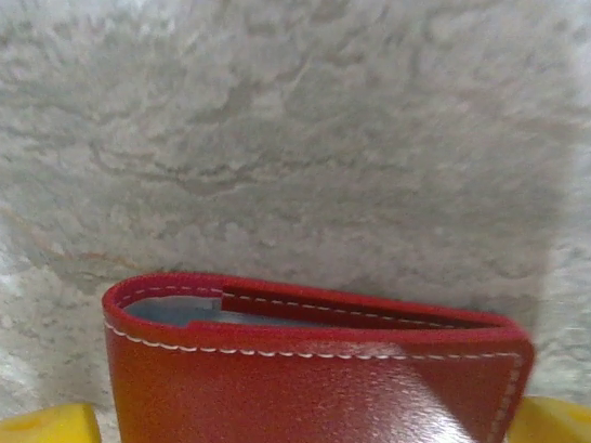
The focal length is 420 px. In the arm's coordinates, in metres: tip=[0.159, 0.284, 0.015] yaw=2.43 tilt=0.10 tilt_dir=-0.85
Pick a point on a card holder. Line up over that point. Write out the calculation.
Card holder: pixel (311, 422)
Going straight down, the gripper lands at: (304, 420)
Error right in the image ≈ 0.002 m
Error up in the image ≈ 0.014 m
Image right, in the arm's axes = (cos(yaw), sin(yaw)) = (cos(2.43), sin(2.43)) = (-0.757, 0.653)
Image up, in the arm's axes = (-sin(yaw), cos(yaw)) = (-0.653, -0.757)
Move = error right × image right + error up × image up = 0.002 × (-0.757, 0.653) + 0.014 × (-0.653, -0.757) = (-0.011, -0.009) m
Target = tip + move = (0.159, 0.284) + (-0.011, -0.009) = (0.148, 0.275) m
Length of the move = √((-0.011)² + (-0.009)²) = 0.014 m
Already lined up (within 0.02 m)? 0.014 < 0.02, so yes
